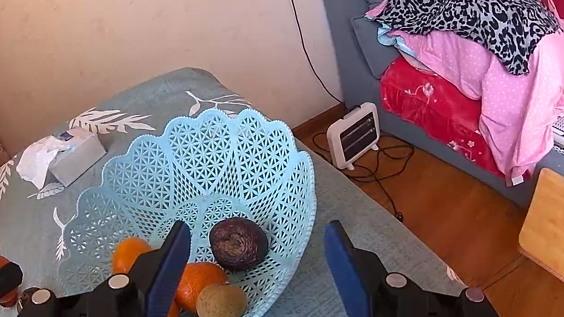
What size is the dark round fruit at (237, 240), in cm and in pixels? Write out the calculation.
True size: about 3.7 cm
Endpoints: (232, 217), (245, 270)
Size in pixels = sqrt((245 - 232)^2 + (270 - 217)^2) = 55 px
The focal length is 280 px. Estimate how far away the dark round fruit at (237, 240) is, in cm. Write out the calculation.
Distance = focal length * true size / size in pixels = 280 * 3.7 / 55 = 18.8 cm
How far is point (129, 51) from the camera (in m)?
1.007
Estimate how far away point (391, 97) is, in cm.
121.1
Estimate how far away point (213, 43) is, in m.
1.153
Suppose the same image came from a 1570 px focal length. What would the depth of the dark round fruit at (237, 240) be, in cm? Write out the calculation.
Distance = focal length * true size / size in pixels = 1570 * 3.7 / 55 = 105.6 cm
